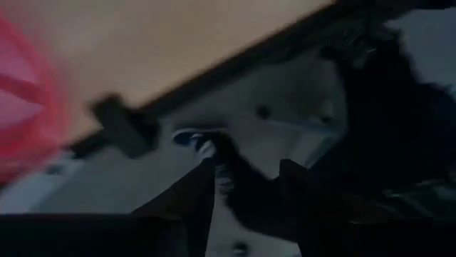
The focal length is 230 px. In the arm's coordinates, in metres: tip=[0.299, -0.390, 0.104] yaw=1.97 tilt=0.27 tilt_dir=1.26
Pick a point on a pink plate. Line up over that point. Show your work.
Pink plate: pixel (21, 107)
Where the gripper would land: (216, 92)
Error right in the image ≈ -0.156 m
Error up in the image ≈ -0.002 m
Image right, in the arm's axes = (cos(yaw), sin(yaw)) = (cos(1.97), sin(1.97)) = (-0.389, 0.921)
Image up, in the arm's axes = (-sin(yaw), cos(yaw)) = (-0.921, -0.389)
Move = error right × image right + error up × image up = -0.156 × (-0.389, 0.921) + (-0.002) × (-0.921, -0.389) = (0.063, -0.143) m
New position = tip + move = (0.299, -0.390) + (0.063, -0.143) = (0.362, -0.533) m
Length of the move = √(0.063² + (-0.143)²) = 0.156 m
Lined up to begin with (within 0.02 m)? 0.156 ≥ 0.02, so no
